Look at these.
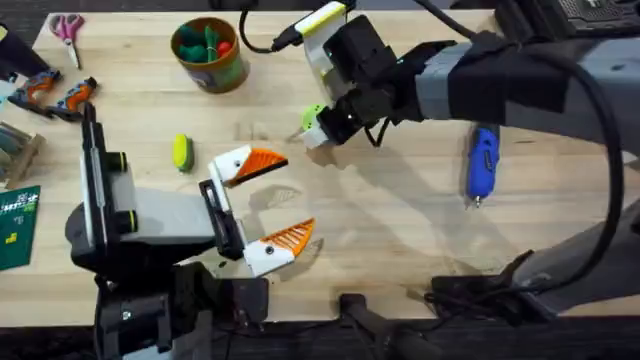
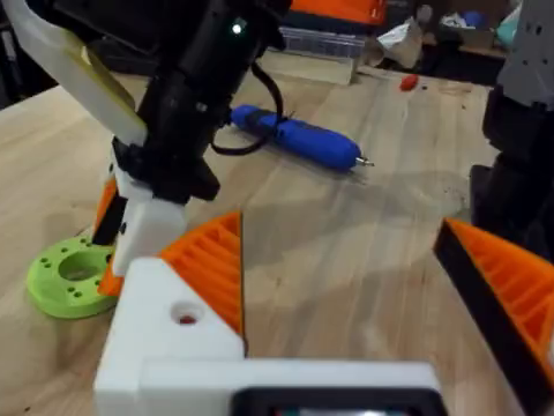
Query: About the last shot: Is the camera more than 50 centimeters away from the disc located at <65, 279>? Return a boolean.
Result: False
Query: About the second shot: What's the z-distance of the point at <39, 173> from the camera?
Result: Around 50.2 centimeters.
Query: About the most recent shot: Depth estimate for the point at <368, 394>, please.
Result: Around 9.6 centimeters.
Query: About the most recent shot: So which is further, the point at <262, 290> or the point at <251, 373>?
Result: The point at <262, 290>.
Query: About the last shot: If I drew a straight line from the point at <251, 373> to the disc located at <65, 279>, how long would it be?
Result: Around 29.7 centimeters.
